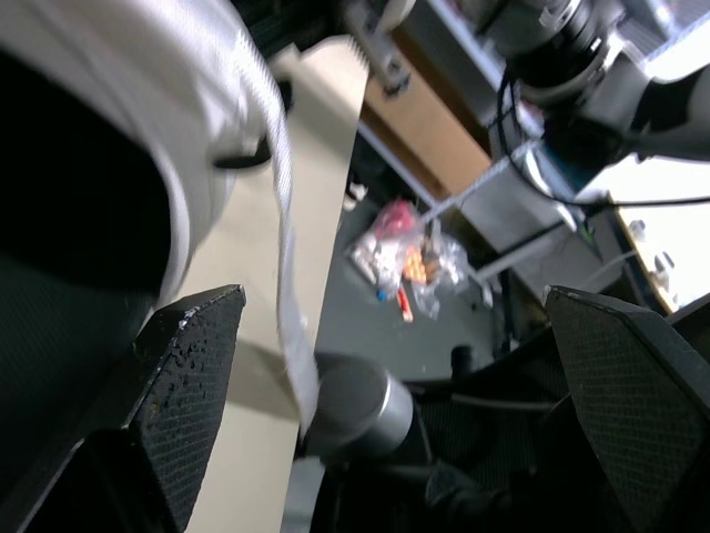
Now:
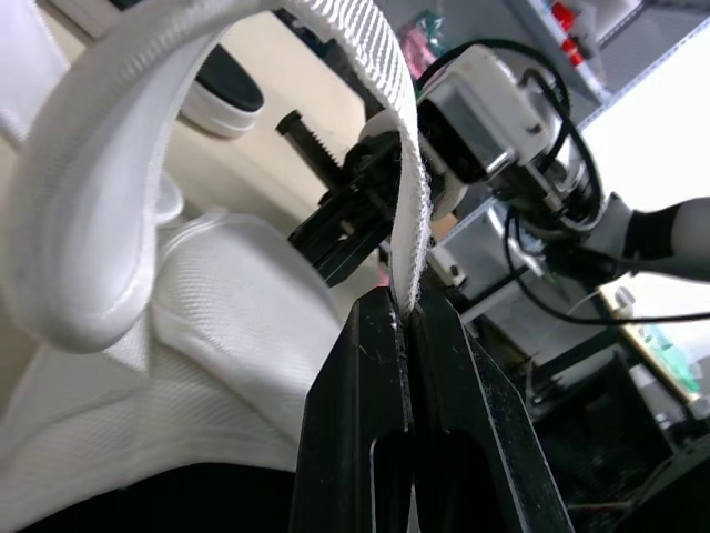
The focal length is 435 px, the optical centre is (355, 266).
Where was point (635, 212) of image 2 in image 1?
[652, 82]
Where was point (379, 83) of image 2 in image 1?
moved
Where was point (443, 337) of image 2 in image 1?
on the gripper
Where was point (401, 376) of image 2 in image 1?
on the gripper
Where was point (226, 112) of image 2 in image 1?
out of view
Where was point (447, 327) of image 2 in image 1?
on the gripper
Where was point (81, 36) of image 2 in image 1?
out of view
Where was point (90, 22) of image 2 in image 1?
out of view
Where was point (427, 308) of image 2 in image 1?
on the gripper
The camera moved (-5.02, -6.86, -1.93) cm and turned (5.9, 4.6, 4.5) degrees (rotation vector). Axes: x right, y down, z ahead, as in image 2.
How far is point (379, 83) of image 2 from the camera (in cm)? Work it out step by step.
In image 1: it moved, so can't triangulate
Estimated depth ≈ 6.7 cm
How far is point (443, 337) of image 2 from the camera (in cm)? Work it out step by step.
In image 1: it moves with the camera, so can't triangulate
Estimated depth ≈ 7.0 cm
